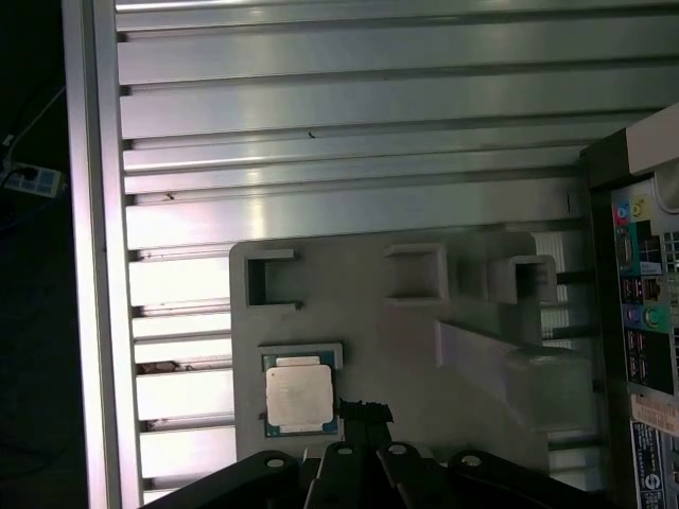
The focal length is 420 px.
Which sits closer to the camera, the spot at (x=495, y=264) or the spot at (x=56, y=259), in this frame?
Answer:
spot at (x=495, y=264)
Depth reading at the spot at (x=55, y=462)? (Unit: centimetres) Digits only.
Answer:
108.1
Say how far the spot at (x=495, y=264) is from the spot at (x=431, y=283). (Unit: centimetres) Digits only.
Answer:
4.6
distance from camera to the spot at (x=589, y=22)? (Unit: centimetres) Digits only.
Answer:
31.5
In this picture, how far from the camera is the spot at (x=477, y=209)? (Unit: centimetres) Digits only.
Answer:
30.5
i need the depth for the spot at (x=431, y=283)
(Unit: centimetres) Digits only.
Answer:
27.7
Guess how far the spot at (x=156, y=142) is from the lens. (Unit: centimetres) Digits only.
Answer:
30.1
